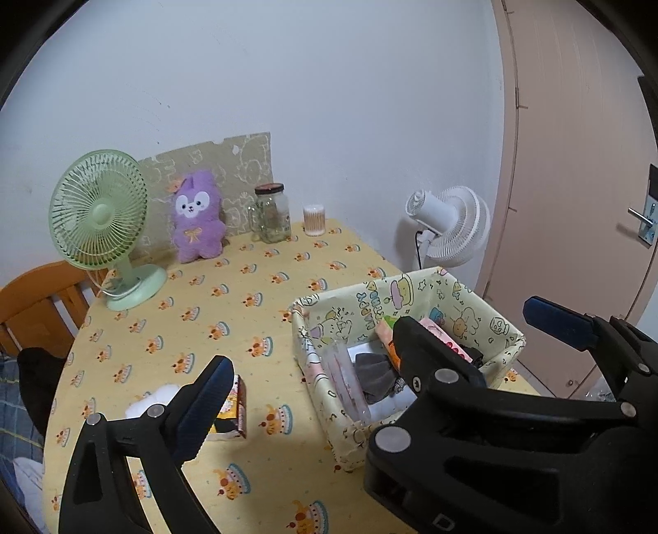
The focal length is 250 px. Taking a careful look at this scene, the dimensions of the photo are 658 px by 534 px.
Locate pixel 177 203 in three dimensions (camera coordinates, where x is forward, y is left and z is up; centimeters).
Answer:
(50.6, 37.3, 20.4)

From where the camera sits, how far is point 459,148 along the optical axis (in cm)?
81.6

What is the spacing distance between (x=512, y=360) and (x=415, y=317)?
0.497 feet

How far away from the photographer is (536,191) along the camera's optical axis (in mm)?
775

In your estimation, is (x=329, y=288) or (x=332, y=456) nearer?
(x=332, y=456)

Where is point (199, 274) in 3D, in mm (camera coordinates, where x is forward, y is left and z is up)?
(503, 291, 29)

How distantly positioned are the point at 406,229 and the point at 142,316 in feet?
2.915

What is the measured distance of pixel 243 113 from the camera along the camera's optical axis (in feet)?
1.675

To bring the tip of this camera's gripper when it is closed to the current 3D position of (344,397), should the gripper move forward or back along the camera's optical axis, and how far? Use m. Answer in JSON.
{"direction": "forward", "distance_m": 0.087}

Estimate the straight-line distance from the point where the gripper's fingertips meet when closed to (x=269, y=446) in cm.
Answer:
16.3

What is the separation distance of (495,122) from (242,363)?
1333mm

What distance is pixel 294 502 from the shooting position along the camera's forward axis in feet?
0.539

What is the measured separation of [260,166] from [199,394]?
0.660m

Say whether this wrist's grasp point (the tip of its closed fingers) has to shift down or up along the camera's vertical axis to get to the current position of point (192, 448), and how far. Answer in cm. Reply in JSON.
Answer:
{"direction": "down", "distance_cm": 2.2}

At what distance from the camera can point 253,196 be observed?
2.119 feet

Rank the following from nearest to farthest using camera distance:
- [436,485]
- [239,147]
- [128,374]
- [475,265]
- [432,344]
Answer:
1. [436,485]
2. [432,344]
3. [128,374]
4. [239,147]
5. [475,265]

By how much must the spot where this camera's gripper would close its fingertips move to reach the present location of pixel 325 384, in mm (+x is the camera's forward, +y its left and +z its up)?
(40, 4, -34)

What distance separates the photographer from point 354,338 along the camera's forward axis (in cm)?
29.5

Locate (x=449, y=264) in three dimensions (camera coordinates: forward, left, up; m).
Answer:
(0.762, -0.384, 0.074)

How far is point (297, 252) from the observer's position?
1.843ft

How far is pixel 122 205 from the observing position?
1.020ft

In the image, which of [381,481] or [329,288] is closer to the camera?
[381,481]

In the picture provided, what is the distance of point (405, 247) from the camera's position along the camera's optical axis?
3.188 feet

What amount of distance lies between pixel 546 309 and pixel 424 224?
68.0 centimetres

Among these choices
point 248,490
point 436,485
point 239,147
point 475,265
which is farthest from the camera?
point 475,265

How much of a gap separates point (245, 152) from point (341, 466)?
68.6 centimetres

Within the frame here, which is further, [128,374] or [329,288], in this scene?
[329,288]
